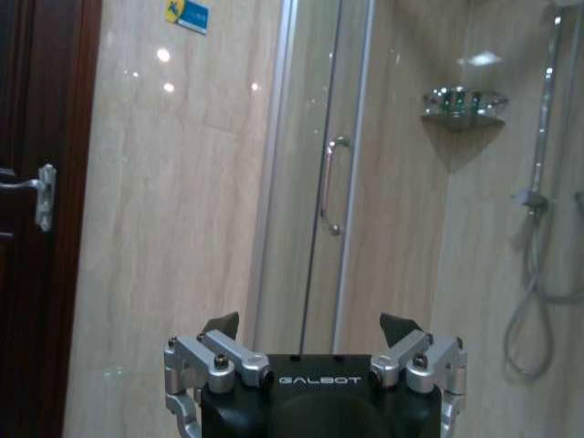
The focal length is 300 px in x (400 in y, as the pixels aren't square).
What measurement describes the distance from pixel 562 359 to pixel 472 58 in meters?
0.90

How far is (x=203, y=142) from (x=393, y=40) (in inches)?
30.89

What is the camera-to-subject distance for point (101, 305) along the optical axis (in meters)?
0.85

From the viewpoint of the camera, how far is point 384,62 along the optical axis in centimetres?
113.6

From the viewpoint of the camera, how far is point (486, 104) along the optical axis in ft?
3.63

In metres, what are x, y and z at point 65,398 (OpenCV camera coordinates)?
(-0.654, 0.379, 0.835)

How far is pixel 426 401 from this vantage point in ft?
0.39

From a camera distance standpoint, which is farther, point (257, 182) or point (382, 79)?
point (382, 79)

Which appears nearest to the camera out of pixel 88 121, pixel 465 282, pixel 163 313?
pixel 88 121

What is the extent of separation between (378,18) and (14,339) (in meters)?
1.42

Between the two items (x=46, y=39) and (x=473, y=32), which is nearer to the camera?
(x=46, y=39)

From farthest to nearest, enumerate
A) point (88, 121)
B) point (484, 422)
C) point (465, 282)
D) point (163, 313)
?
1. point (465, 282)
2. point (484, 422)
3. point (163, 313)
4. point (88, 121)

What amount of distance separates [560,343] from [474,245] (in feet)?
1.14

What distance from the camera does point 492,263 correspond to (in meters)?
1.06

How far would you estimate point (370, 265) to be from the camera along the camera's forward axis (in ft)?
3.84

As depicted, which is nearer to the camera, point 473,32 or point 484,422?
point 484,422

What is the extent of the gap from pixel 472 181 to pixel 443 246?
0.747 feet

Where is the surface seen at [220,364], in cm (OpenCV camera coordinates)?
(-3.3, 4.7, 12.9)

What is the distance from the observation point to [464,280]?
1.15 meters

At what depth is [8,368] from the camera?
873 mm

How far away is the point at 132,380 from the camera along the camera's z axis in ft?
2.93

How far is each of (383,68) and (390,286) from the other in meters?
0.65

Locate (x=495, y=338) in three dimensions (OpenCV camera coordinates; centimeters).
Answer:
(69.8, 30.5, 101.8)
